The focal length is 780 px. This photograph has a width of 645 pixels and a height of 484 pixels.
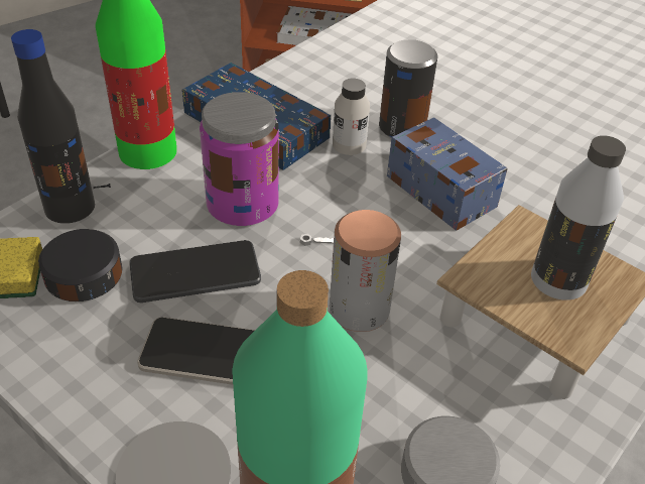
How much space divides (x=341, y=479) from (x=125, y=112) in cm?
57.3

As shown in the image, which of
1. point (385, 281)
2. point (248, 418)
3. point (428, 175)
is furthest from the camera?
point (428, 175)

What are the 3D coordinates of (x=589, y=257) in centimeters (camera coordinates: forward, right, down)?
(74.7, 25.5, 1.5)

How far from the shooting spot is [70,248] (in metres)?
0.85

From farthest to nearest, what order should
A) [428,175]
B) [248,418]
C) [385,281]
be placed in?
[428,175] → [385,281] → [248,418]

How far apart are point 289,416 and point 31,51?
1.673 feet

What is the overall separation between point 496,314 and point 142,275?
0.38 meters

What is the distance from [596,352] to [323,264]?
1.026ft

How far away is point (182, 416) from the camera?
2.454ft

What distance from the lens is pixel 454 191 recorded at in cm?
91.7

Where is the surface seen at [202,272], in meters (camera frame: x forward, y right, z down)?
(0.871, -0.134, 0.034)

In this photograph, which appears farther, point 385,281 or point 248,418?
point 385,281

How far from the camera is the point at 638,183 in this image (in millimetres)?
1026

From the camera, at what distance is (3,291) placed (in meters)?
0.84

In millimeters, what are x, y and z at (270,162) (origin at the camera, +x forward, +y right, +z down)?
(887, -59, -90)

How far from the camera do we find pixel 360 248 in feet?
2.45

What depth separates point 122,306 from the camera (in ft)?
2.77

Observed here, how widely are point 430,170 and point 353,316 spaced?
228mm

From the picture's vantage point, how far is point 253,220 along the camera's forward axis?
3.046ft

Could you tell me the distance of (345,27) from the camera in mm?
1283

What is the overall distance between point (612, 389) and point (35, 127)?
659 millimetres
